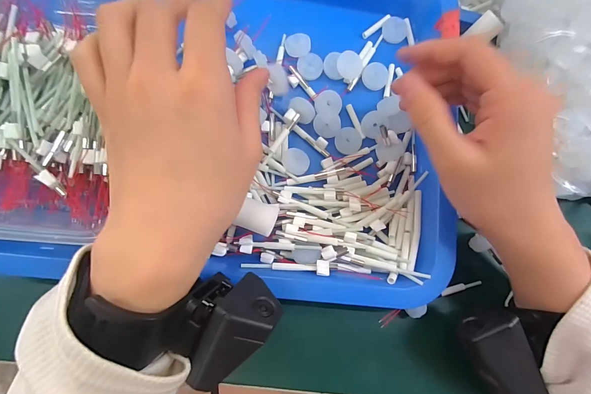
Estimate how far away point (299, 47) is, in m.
0.239
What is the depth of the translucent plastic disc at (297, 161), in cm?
22.7
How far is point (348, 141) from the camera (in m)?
0.236
